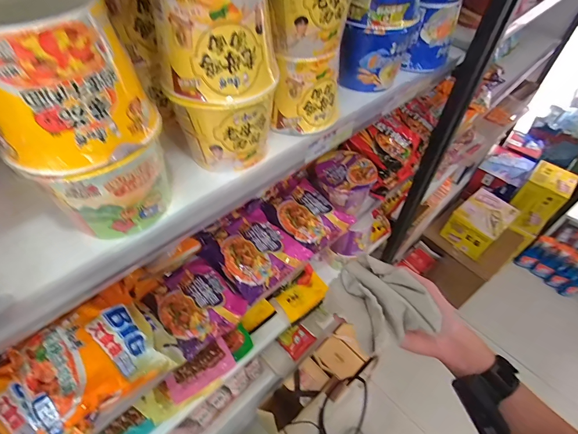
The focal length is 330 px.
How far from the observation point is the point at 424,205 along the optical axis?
1311 mm

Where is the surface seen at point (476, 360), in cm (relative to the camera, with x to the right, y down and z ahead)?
(24.0, 18.4, 42.1)

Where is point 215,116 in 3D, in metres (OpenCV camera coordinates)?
(-0.079, -0.108, 0.353)

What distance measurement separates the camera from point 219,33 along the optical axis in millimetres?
298

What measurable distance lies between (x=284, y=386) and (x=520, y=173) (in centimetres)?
145.6

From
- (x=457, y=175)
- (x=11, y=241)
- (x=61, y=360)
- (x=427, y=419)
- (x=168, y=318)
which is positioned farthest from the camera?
(x=457, y=175)

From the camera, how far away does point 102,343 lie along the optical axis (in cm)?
45.7

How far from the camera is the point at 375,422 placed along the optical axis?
56.00 inches

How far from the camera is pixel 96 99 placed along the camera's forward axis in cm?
25.0

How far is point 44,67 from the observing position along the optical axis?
0.723ft

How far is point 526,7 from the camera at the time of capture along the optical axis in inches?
33.44

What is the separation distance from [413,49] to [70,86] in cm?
55.8

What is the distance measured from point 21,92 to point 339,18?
33.1cm

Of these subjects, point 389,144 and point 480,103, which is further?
point 480,103

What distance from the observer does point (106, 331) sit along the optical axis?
465 millimetres

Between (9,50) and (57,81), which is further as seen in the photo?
(57,81)

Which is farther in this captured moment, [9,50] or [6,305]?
[6,305]

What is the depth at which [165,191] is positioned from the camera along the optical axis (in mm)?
382

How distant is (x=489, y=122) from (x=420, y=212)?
47.3 cm

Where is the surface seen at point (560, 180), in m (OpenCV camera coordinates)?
(1.189, -0.159, 1.436)

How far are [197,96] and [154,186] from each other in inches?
4.07

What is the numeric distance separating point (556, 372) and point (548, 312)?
281 mm

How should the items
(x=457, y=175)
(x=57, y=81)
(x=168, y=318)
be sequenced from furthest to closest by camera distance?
(x=457, y=175) > (x=168, y=318) > (x=57, y=81)
